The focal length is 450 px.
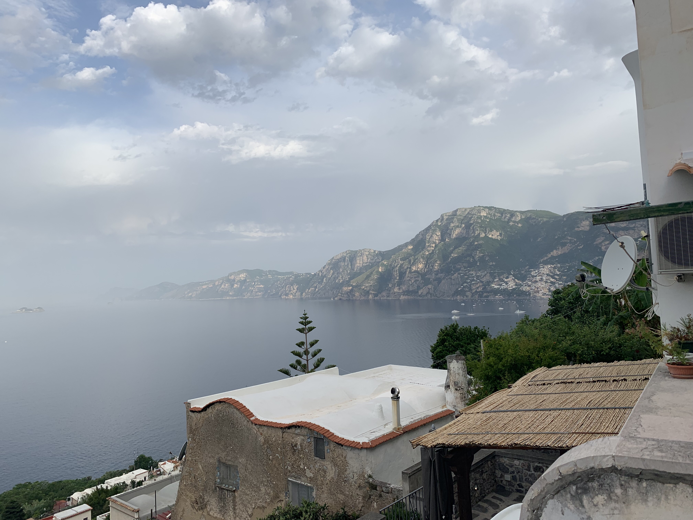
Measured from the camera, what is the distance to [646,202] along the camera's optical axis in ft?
26.0

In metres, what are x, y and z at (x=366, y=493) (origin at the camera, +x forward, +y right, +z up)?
(10.84, 0.49, -5.61)

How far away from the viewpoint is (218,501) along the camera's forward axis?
14.8 meters

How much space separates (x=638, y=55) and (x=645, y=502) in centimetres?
849

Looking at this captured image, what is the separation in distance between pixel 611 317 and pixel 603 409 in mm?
21105

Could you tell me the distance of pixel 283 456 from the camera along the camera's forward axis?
498 inches

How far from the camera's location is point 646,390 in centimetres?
424

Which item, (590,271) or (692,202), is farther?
(590,271)

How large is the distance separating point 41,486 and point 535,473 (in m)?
60.7

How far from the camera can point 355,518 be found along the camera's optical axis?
1084 cm

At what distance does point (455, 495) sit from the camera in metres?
9.14

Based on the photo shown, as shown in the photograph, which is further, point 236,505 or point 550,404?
point 236,505

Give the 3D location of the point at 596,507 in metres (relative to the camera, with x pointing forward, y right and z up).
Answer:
(2.16, 1.19, -1.18)

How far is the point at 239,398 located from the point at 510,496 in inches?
358

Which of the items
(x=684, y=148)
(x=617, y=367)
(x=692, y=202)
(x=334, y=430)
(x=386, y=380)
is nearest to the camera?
(x=692, y=202)

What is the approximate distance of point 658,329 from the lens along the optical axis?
47.5ft

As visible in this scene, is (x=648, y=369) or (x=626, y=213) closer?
(x=626, y=213)

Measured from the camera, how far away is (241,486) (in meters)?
14.0

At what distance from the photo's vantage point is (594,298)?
27547 millimetres

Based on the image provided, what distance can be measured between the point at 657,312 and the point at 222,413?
1230cm

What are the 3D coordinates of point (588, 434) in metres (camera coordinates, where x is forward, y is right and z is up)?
(5.25, 2.81, -2.03)

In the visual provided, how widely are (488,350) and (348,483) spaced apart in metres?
6.29

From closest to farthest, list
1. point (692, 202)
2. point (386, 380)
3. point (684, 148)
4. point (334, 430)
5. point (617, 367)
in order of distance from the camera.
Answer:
point (692, 202), point (684, 148), point (617, 367), point (334, 430), point (386, 380)
